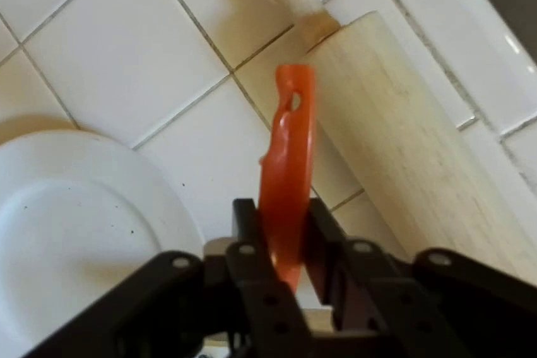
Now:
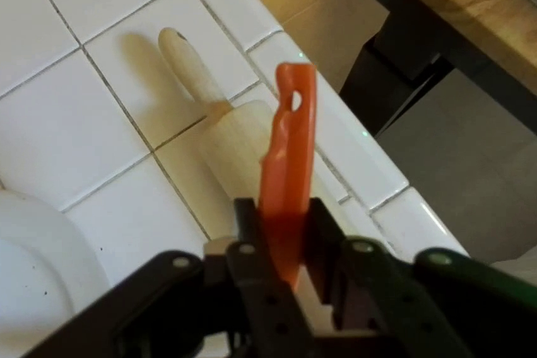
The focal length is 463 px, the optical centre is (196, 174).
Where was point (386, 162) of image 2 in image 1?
[531, 73]
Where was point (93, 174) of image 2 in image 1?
[166, 102]
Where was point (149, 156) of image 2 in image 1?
[228, 78]
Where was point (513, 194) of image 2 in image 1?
out of view
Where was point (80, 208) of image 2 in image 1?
[157, 141]
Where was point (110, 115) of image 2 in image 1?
[178, 30]
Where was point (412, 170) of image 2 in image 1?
[526, 8]
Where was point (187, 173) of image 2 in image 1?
[273, 98]
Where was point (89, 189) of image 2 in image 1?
[164, 120]
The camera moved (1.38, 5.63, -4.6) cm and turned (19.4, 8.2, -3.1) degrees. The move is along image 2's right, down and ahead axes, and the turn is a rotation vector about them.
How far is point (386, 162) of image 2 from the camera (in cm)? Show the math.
In image 1: (531, 73)
Lens distortion: small
Without the rotation = (531, 73) rotated by (-19.4, -8.2, 3.1) degrees = (437, 249)
Parallax in y = 249 - 162 = 87 px
Pixels from centre = 249 - 174 = 75 px
Depth = (focal length * move down - pixels from centre * move ahead) / parallax = (463 * 5.63 - 75 * (-4.6)) / 87 = (2606.69 - (-345)) / 87 = 2951.69 / 87 = 33.9 cm
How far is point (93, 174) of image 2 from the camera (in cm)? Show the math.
In image 1: (166, 102)
Lens distortion: small
Without the rotation = (166, 102) rotated by (-19.4, -8.2, 3.1) degrees = (97, 257)
Parallax in y = 257 - 174 = 83 px
Pixels from centre = 257 - 174 = 83 px
Depth = (focal length * move down - pixels from centre * move ahead) / parallax = (463 * 5.63 - 83 * (-4.6)) / 83 = (2606.69 - (-381.8)) / 83 = 2988.49 / 83 = 36.0 cm
